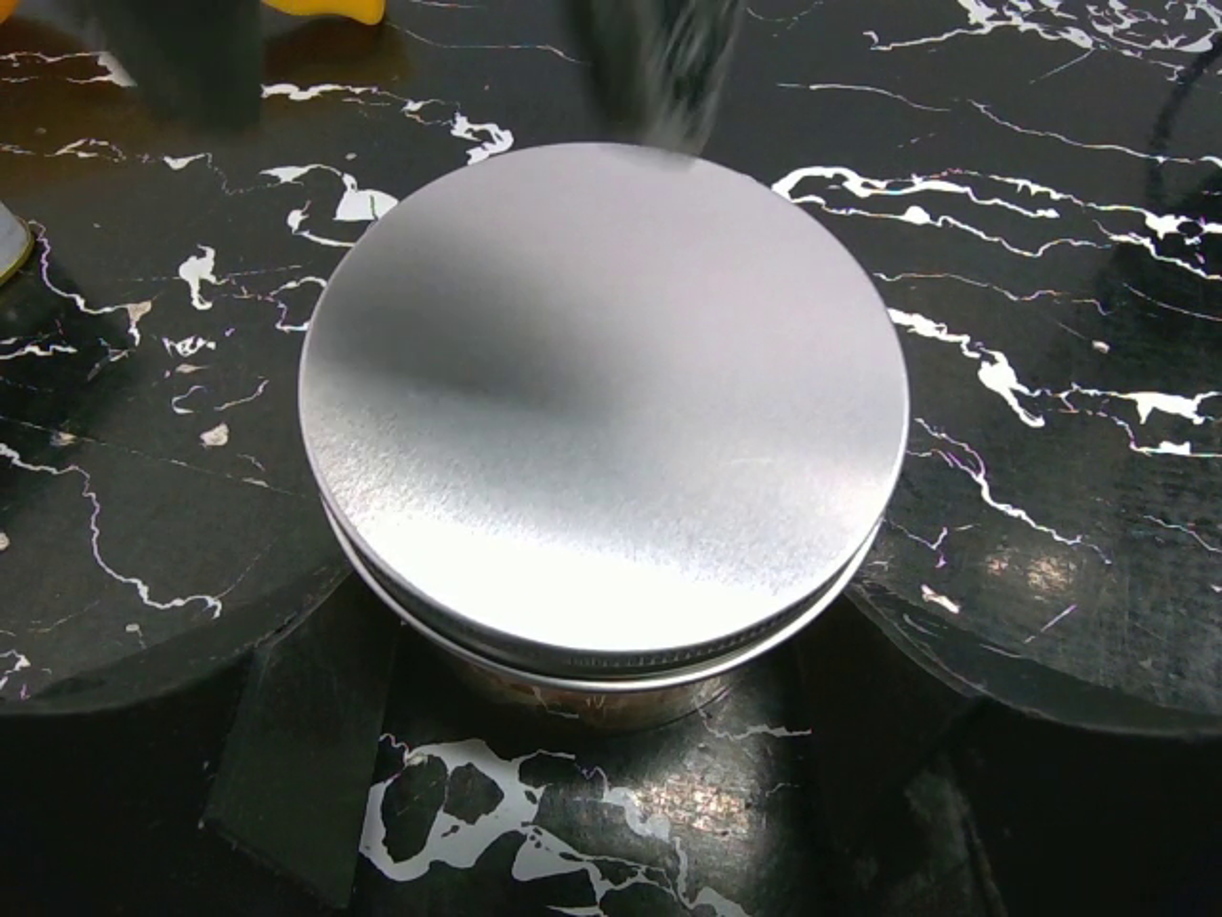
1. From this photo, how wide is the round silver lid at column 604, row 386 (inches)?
About 3.1 in.
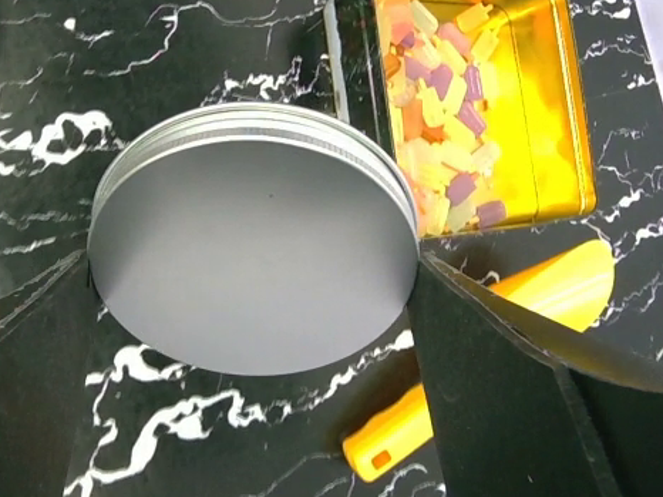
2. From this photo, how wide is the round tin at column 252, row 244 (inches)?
About 3.1 in.
